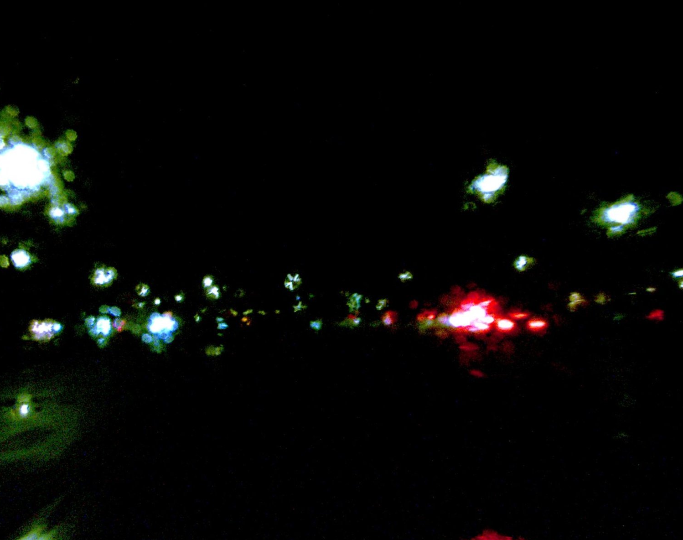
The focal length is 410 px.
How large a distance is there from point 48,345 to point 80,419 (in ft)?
70.5

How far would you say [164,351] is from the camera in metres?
18.9

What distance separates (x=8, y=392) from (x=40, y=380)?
187 cm

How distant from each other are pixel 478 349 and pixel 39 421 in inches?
360

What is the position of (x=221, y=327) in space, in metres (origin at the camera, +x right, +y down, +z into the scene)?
(-10.78, 5.02, 35.78)

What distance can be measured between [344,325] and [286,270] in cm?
2742

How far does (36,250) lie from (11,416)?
1956cm

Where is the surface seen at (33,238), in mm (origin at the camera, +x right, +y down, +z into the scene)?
(-21079, -2348, 25747)

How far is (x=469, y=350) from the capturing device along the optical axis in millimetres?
10159

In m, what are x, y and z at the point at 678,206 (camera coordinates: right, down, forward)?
(10.74, -1.93, 16.10)

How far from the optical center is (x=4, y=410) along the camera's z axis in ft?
21.5

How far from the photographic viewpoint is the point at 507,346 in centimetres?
1029

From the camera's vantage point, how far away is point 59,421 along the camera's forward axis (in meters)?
5.87

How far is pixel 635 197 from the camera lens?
1660 centimetres

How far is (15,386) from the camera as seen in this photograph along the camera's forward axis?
8.83 m

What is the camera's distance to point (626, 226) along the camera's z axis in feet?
54.5

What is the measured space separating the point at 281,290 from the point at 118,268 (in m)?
44.5

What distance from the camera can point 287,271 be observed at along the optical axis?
2437 inches
